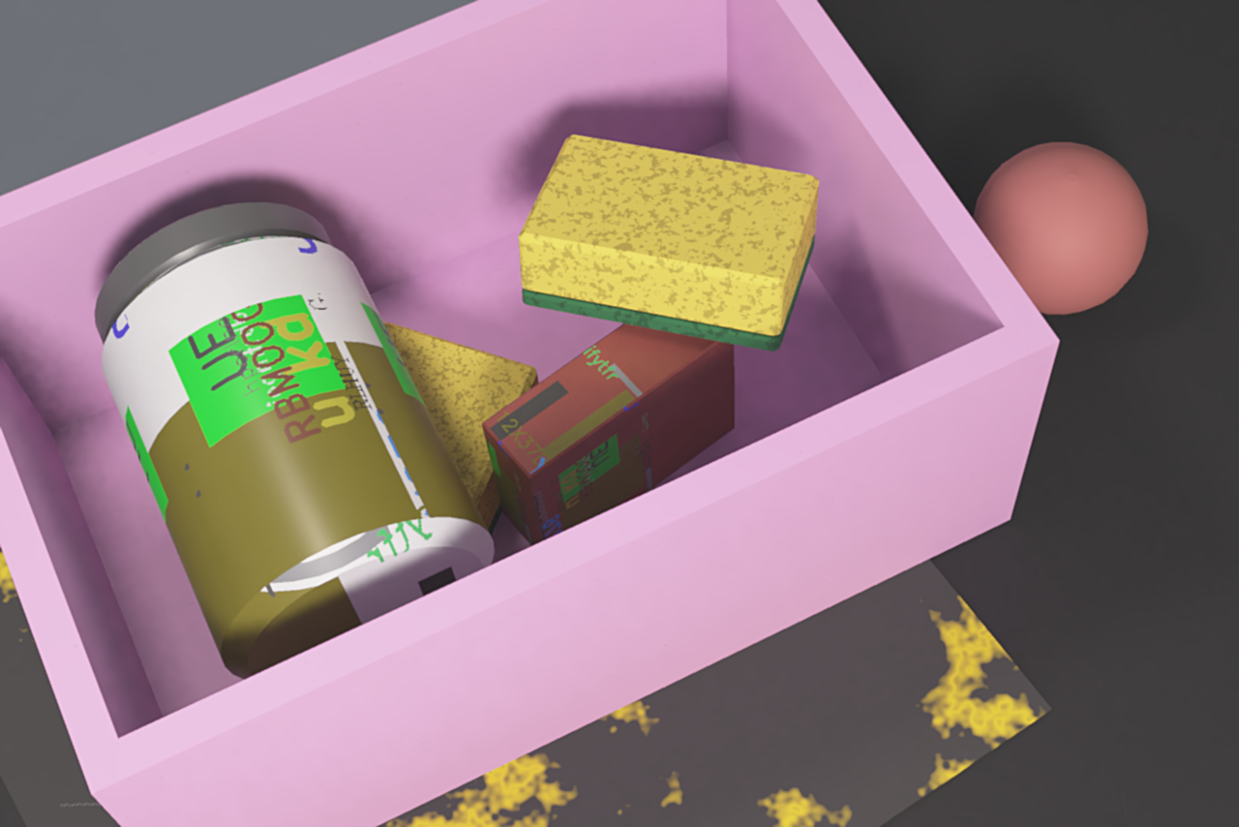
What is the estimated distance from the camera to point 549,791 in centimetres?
63.7

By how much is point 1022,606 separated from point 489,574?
209 millimetres

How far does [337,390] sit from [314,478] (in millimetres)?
32

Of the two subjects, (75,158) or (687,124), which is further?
(75,158)

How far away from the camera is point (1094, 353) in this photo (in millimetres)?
706

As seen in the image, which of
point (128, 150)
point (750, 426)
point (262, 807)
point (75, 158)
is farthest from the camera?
point (75, 158)

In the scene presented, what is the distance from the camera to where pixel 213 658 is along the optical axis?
66.2cm

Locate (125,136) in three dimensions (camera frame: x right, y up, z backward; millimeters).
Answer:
(-445, 250, -1755)

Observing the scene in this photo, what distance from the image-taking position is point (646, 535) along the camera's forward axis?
547mm

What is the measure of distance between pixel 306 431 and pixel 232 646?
0.217 feet

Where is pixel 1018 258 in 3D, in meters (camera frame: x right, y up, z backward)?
(0.138, 0.054, -0.675)

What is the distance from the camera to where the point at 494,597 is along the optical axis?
540mm

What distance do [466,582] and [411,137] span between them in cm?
19.0

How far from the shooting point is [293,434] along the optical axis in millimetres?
567

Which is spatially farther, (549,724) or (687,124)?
(687,124)

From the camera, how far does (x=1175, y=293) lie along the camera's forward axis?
28.18 inches

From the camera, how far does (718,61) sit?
0.712 meters
